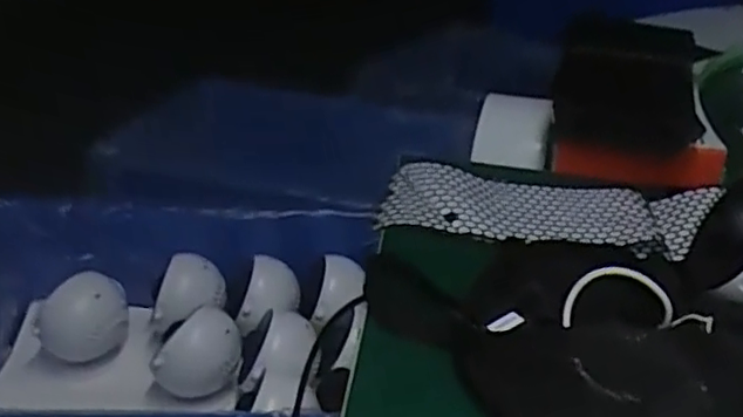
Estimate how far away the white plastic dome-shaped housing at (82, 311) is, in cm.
93.4
